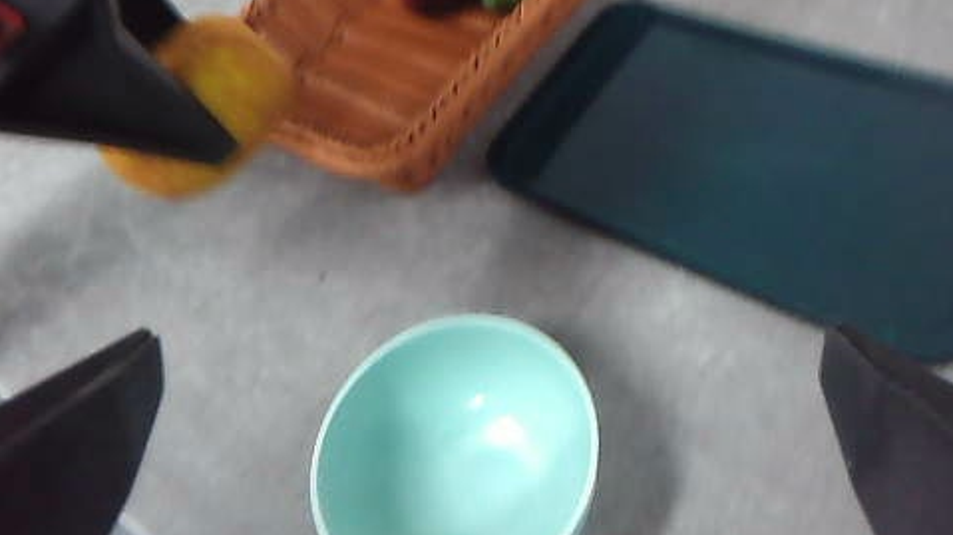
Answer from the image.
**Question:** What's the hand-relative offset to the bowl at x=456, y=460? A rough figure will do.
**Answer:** 1 inch left, 8 inches down, 9 inches forward

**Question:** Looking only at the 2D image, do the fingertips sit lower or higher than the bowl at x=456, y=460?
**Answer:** higher

